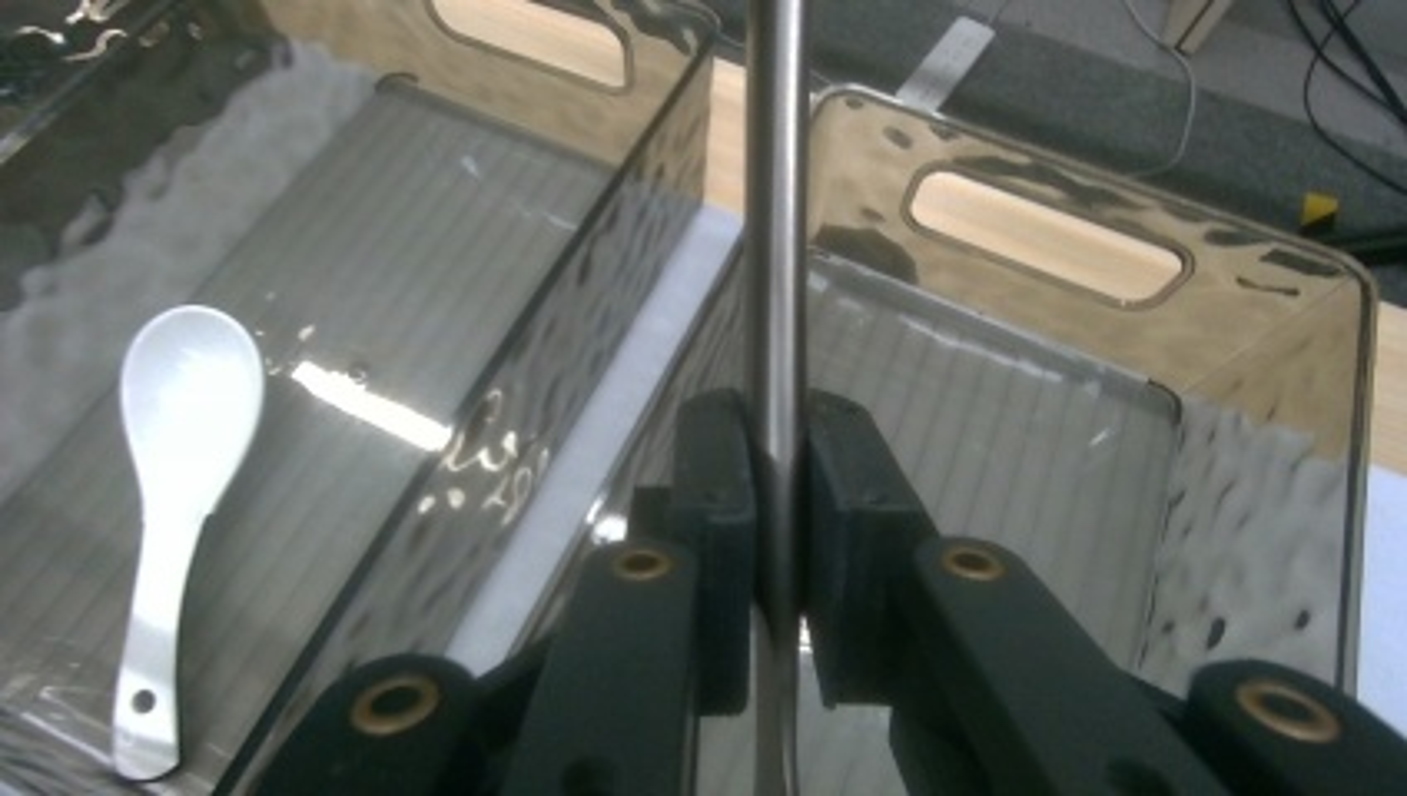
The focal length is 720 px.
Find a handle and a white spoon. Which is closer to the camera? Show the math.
Handle: at (144, 701), depth ~ 19.4 cm
White spoon: at (194, 369), depth ~ 22.1 cm
Comparison: 19.4 < 22.1
Closer: handle
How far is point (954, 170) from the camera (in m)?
0.218
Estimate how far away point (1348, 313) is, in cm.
18.9
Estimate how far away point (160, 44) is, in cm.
21.6
